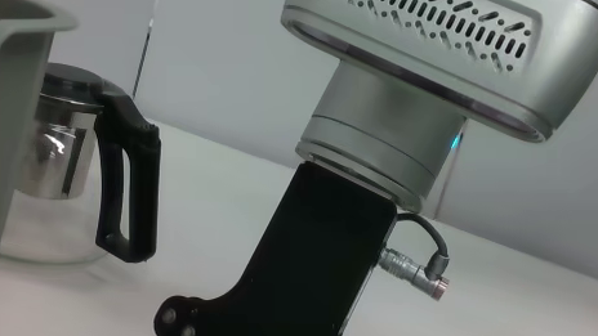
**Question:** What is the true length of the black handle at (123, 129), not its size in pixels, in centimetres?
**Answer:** 10.9 centimetres

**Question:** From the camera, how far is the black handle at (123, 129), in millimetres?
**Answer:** 497 millimetres

